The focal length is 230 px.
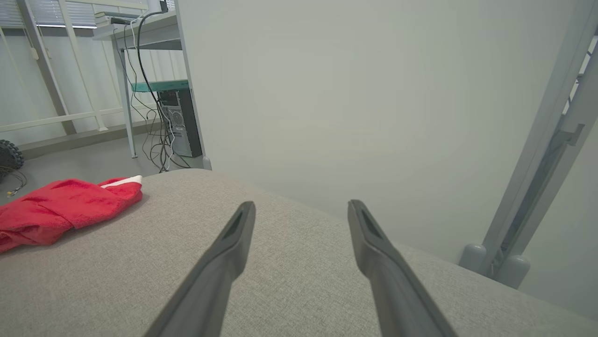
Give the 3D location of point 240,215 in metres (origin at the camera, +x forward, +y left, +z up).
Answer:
(0.096, 0.024, -0.012)

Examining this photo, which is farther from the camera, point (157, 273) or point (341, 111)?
point (341, 111)

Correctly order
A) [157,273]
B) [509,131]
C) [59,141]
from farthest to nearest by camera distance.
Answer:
[59,141] → [509,131] → [157,273]

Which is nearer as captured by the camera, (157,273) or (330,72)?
(157,273)

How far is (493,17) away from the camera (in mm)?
344

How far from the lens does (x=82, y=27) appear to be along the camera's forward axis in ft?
5.300

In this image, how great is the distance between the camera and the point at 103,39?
1.178 m

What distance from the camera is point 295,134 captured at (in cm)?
65.9

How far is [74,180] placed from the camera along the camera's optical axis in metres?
0.338

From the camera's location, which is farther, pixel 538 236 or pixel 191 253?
pixel 538 236

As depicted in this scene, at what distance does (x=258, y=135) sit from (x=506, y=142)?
2.019 feet

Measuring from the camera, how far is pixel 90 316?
0.633ft

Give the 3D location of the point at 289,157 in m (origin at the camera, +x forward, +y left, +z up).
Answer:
(0.703, 0.028, 0.091)

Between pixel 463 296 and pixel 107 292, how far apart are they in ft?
1.140

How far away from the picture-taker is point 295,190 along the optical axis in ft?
2.426

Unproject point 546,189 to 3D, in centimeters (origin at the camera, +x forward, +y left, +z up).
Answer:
(38.5, -43.6, -0.4)

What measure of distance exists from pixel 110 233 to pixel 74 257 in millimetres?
46

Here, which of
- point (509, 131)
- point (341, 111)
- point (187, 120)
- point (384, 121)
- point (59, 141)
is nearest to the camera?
point (509, 131)

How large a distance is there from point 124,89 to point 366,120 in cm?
159.0

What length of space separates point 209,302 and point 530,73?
52.4cm

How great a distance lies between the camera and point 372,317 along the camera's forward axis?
194 millimetres

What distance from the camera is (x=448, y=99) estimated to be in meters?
0.421

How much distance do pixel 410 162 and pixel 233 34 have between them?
23.69 inches
